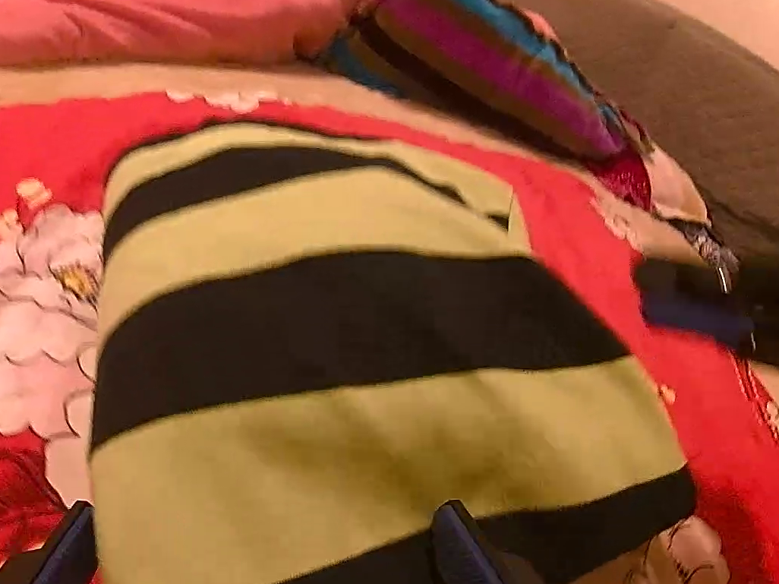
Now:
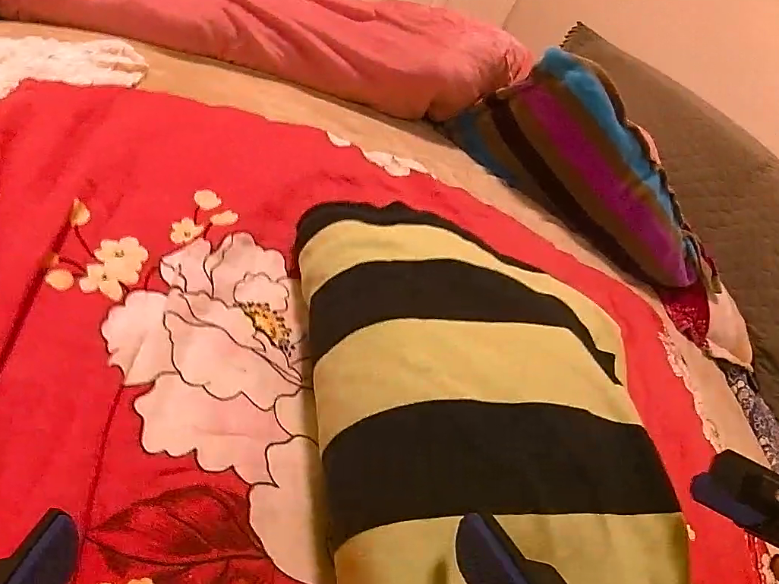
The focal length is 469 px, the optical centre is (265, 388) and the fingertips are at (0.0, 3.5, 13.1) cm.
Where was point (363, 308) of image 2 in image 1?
[138, 225]
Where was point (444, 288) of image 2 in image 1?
[229, 179]
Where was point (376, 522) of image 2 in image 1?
[115, 431]
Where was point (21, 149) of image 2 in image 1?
out of view
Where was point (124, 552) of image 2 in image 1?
out of view
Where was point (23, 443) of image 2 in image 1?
out of view
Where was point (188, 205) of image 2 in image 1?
[11, 198]
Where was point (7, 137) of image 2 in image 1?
out of view
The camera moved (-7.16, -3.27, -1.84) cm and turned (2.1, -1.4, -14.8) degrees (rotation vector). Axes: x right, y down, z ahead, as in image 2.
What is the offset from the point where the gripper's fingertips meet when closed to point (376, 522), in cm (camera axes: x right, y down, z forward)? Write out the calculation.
Match in image 1: (115, 431)
Lens distortion: small
Corrected for the turn = (115, 431) rotated by (-2.1, 1.4, 14.8) degrees = (119, 410)
Parallax in x = 119 - 376 = -257 px
Pixels from centre = 119 - 265 = -146 px
Depth = (focal length * move right - pixels from centre * move ahead) / parallax = (469 * (-7.16) - (-146) * (-1.84)) / (-257) = (-3358.04 - 268.64) / (-257) = -3626.68 / (-257) = 14.1 cm
Right of the camera ≈ 3.5 cm
Down from the camera ≈ 4.2 cm
Offset = (right, down, depth) - fingertips = (3.5, 4.2, 14.1) - (0.0, 3.5, 13.1) = (3.5, 0.7, 1.0) cm
If I closed now, would that point be between the fingertips? maybe
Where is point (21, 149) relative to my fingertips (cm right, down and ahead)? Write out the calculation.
Match in image 1: out of view, so can't triangulate
Depth by eye ≈ 22.9 cm
Right of the camera ≈ -14.8 cm
Down from the camera ≈ -14.4 cm
Offset = (right, down, depth) - fingertips = (-14.8, -14.4, 22.9) - (0.0, 3.5, 13.1) = (-14.8, -17.9, 9.8) cm
If I closed now, would that point be between the fingertips? no
